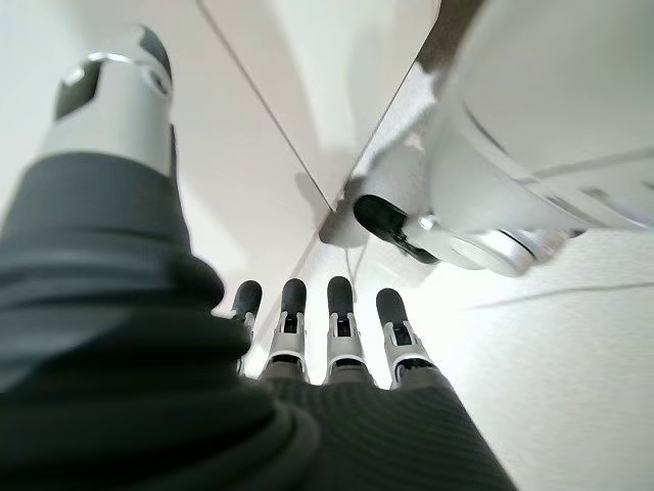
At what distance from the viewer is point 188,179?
22.2 cm

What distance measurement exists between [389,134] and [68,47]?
1.744 ft

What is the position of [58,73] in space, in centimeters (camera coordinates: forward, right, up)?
(12.8, -9.6, 6.0)

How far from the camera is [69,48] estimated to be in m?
0.13

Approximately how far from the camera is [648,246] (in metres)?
0.49

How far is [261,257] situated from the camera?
408mm

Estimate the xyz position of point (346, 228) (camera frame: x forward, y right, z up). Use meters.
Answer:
(0.564, 0.076, -0.004)

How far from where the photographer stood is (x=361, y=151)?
560 mm

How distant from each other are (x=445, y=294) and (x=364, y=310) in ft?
0.43

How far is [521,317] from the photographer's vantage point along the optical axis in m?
0.49

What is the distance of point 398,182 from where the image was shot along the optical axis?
56.8 centimetres

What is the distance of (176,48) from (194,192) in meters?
0.10

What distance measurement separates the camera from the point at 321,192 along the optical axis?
1.623 feet

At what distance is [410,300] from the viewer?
52.3 cm

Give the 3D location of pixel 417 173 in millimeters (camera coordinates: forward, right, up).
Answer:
(567, 200, 94)

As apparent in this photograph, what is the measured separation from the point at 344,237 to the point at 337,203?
0.07m
